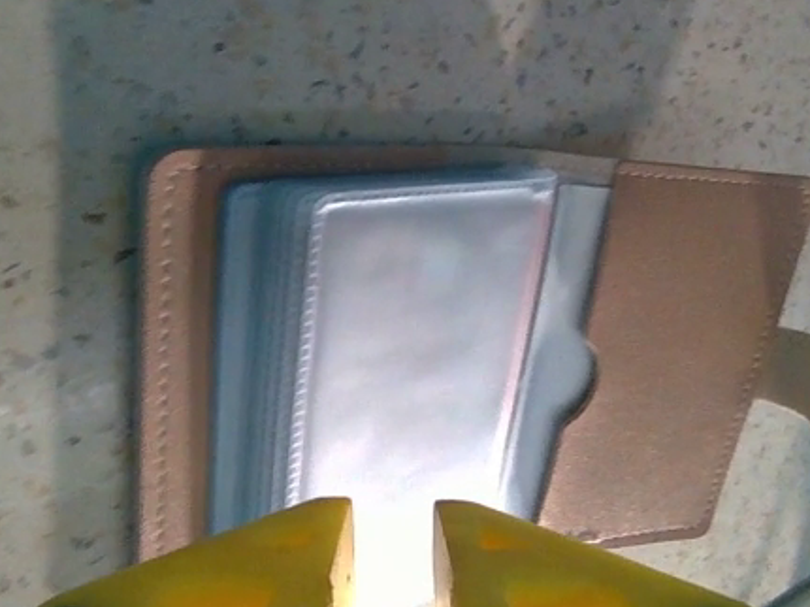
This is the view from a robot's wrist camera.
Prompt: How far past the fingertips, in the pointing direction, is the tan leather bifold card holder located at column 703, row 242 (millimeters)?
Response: 88 mm in the pointing direction.

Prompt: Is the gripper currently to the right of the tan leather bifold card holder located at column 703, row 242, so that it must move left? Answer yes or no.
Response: No.

